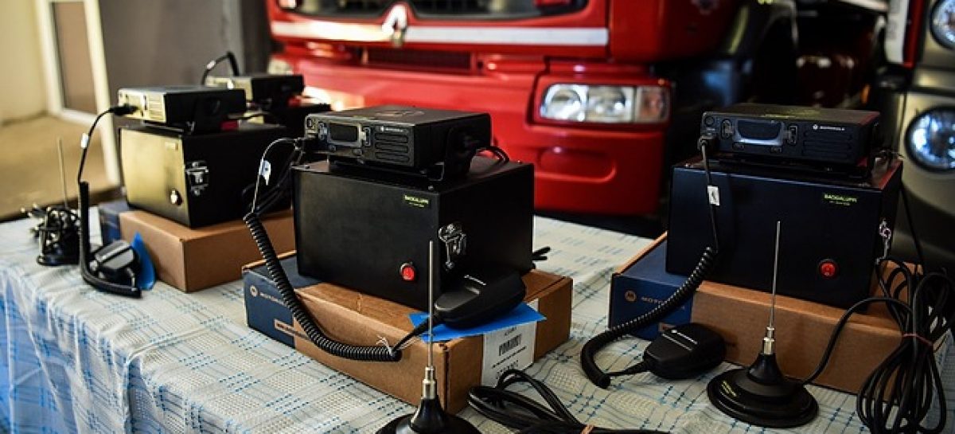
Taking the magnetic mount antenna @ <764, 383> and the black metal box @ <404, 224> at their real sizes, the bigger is the black metal box.
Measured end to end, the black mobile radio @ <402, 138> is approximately 193 millimetres.
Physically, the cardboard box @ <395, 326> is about 331 millimetres in length.
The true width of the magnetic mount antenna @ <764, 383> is 97 millimetres.
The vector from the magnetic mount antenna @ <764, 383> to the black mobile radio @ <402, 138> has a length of 439 millimetres.
